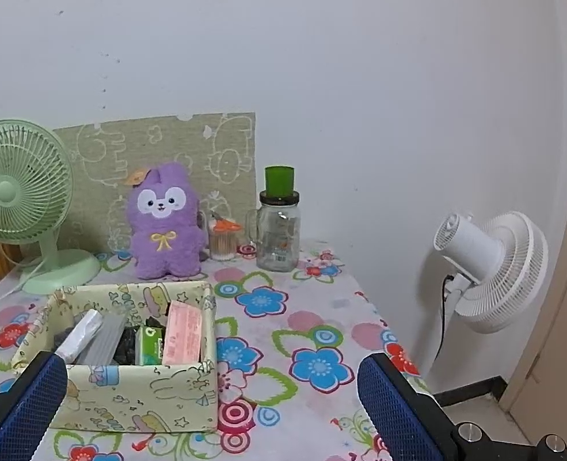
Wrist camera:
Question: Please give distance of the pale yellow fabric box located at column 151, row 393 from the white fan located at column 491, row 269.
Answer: 72.6 cm.

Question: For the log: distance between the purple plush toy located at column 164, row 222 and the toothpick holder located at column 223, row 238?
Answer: 12.4 cm.

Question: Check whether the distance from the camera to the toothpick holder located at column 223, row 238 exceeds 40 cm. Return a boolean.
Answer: True

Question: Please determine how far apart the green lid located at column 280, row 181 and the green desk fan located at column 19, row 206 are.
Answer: 43.8 cm.

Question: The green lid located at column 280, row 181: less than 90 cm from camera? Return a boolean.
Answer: True

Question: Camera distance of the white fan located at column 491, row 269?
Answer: 69.7 cm.

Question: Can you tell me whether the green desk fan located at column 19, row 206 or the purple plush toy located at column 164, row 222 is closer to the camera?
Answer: The green desk fan.

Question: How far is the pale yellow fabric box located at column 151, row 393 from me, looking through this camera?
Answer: 27.3 cm.

